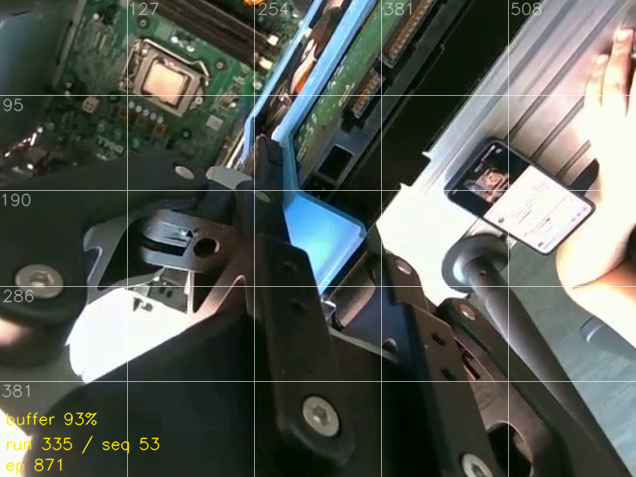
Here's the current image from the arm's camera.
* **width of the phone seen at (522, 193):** 8 cm
